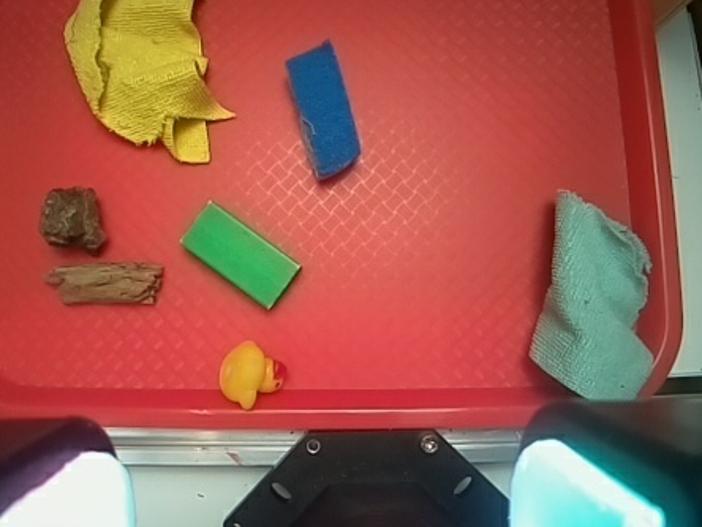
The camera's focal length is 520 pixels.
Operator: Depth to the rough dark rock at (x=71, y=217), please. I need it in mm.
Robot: Approx. 280mm
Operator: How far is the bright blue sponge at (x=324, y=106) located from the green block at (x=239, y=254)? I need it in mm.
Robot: Approx. 98mm
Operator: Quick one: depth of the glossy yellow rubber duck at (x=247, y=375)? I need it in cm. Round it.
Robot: Approx. 27cm
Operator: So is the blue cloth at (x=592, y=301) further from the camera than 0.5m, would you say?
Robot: Nope
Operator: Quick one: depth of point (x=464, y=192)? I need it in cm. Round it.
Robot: Approx. 31cm
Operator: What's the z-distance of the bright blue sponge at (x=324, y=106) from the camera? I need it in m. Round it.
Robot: Approx. 0.30m
